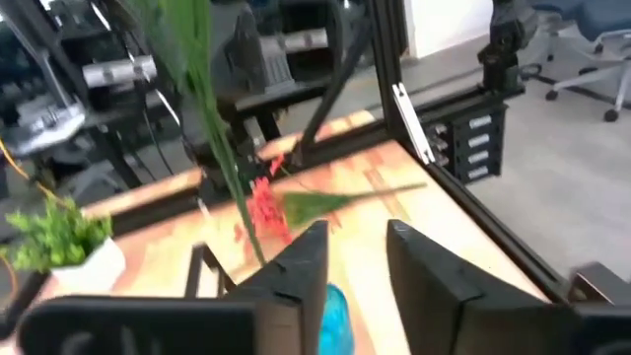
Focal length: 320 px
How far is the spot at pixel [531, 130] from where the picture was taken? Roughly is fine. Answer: The depth is 198 centimetres.
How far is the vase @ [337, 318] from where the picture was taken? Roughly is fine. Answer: The depth is 30 centimetres.
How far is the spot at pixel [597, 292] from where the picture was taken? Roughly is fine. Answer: The depth is 28 centimetres.
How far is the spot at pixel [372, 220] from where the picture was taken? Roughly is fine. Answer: The depth is 50 centimetres.
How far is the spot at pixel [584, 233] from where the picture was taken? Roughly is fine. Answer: The depth is 132 centimetres.
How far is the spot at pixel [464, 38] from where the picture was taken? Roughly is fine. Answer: The depth is 339 centimetres.
